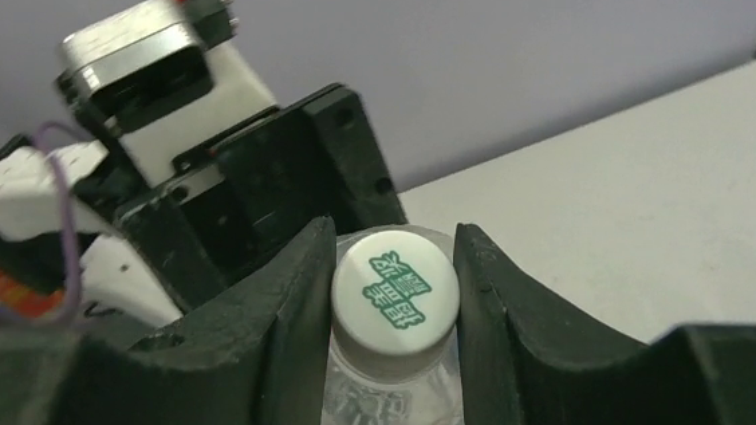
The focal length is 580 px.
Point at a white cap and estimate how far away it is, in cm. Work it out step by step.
Pixel: (396, 296)
Endpoints: (395, 231), (395, 376)
Apparent span = 376 − 231 = 145 px
Actual span ≈ 3.3 cm
Depth = focal length × actual span / apparent span = 580 × 3.3 / 145 = 13.2 cm
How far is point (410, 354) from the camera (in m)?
0.12
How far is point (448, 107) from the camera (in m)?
0.81
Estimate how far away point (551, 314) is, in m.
0.09
